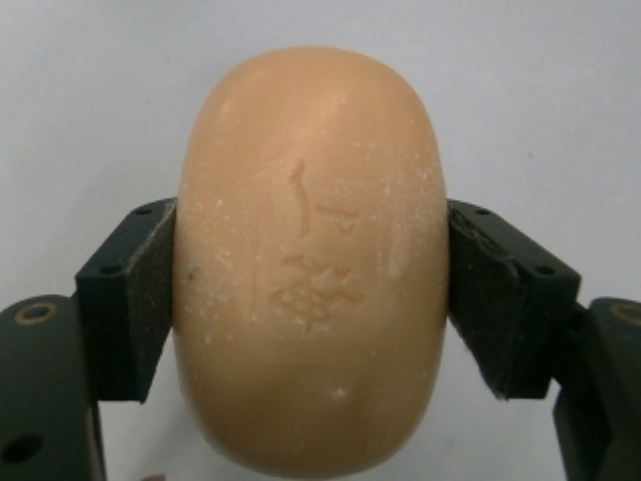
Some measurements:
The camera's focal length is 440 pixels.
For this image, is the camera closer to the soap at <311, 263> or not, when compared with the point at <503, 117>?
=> yes
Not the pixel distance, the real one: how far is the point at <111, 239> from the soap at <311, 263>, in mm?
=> ~38 millimeters
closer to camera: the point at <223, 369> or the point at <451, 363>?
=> the point at <223, 369>
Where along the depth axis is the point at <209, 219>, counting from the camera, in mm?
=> ~77 millimeters
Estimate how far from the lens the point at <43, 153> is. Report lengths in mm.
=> ~149 millimeters
